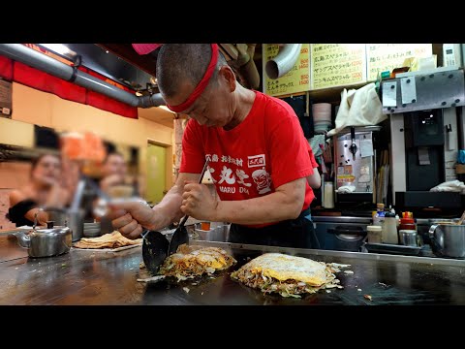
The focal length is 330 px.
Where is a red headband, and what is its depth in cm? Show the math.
Location: (201, 83)
Opposite edges: (180, 111), (217, 45)
Apparent size = sqrt((217 - 180)^2 + (111 - 45)^2) = 76 px
True size ≈ 17.0 cm
Depth = focal length * true size / apparent size = 330 * 17.0 / 76 = 73.8 cm
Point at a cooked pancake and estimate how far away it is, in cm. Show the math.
Location: (286, 274)
Opposite edges: (232, 272), (338, 280)
Apparent size = sqrt((338 - 232)^2 + (280 - 272)^2) = 106 px
True size ≈ 22.8 cm
Depth = focal length * true size / apparent size = 330 * 22.8 / 106 = 71.0 cm
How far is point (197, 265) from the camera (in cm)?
78.6
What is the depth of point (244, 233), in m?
1.045
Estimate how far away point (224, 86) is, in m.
0.802
